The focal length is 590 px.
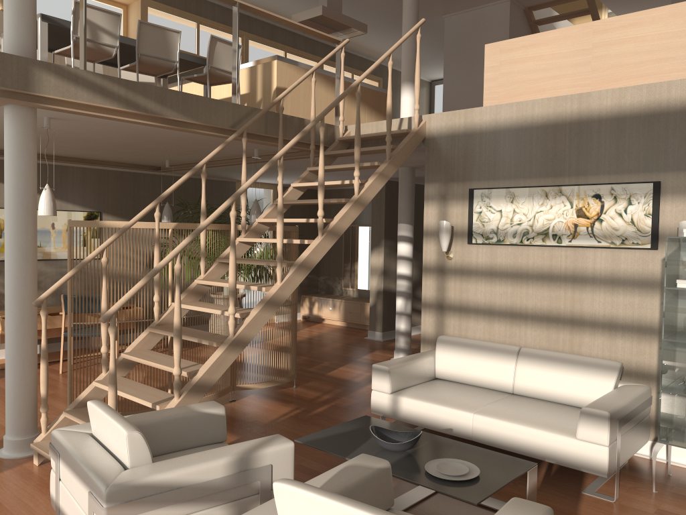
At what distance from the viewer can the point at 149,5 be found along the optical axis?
828 centimetres

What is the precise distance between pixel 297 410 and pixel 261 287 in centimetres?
156

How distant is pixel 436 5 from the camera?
9.14 m

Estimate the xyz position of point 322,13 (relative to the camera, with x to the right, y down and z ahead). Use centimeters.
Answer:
(-26, -305, 743)

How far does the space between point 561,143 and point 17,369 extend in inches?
171

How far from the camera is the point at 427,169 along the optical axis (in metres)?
5.54

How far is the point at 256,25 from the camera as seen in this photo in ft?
32.1

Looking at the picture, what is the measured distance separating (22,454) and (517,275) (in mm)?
3965

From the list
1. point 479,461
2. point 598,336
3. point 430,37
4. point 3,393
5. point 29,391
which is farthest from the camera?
point 430,37

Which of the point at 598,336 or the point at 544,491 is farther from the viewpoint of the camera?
the point at 598,336

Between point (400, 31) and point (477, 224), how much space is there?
20.7ft

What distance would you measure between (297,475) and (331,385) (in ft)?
7.58

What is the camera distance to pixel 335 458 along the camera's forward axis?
418 centimetres

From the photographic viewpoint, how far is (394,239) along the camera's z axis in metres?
8.94

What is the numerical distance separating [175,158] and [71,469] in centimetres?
535

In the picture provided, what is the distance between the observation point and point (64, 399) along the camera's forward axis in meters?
5.47

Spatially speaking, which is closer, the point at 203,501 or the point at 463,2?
the point at 203,501

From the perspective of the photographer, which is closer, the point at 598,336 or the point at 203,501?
the point at 203,501

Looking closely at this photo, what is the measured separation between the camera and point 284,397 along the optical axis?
5.67 meters

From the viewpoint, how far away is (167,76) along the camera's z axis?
7.06 m

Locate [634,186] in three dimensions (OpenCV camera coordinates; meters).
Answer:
(2.13, -0.52, 4.35)

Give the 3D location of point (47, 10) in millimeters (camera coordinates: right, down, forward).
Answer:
(-3785, -3166, 7620)

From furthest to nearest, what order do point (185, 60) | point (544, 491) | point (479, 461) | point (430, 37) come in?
point (430, 37), point (185, 60), point (544, 491), point (479, 461)
